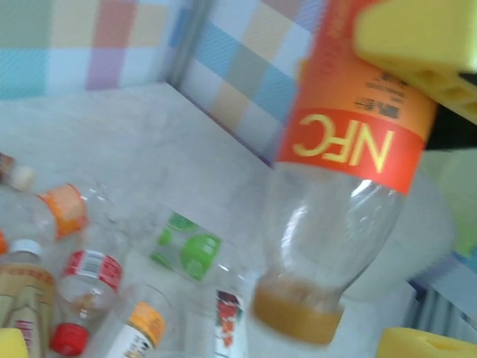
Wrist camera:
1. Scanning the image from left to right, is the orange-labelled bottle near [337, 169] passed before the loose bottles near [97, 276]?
no
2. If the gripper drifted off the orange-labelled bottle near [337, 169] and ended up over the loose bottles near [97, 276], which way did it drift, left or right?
left
